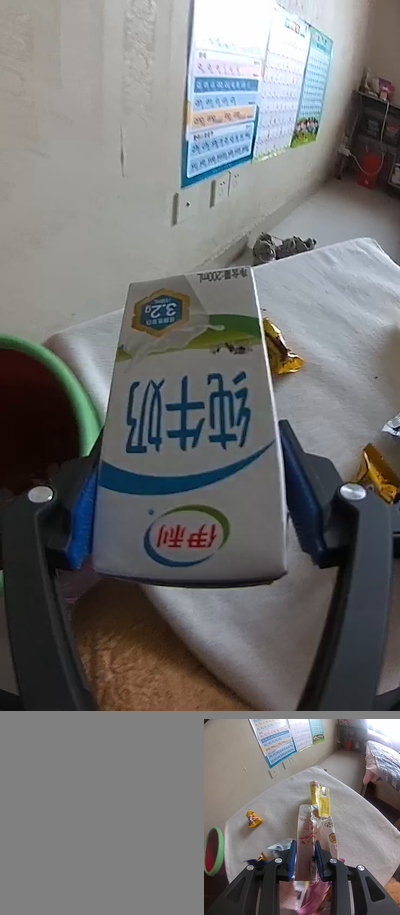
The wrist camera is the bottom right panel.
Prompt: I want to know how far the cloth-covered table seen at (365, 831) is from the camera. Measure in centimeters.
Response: About 20.3 centimeters

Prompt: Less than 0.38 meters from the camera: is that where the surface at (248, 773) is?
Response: No

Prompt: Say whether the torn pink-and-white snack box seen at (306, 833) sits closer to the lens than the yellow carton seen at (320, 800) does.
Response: Yes

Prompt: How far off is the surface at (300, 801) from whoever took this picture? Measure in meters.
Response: About 0.308 meters

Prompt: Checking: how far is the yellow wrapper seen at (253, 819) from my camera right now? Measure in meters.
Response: About 0.278 meters

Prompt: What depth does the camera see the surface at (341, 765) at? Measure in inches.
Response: About 48.7 inches

